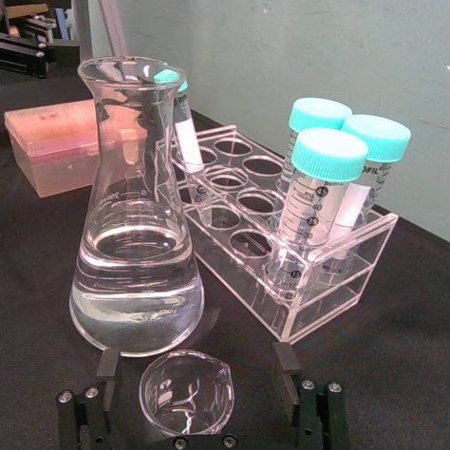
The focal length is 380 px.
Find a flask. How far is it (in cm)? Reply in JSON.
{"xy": [135, 238], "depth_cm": 18.9}
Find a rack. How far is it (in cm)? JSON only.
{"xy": [290, 321], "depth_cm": 21.8}
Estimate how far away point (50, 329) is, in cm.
23.0
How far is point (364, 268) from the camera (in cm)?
24.0
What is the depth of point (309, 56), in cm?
76.5
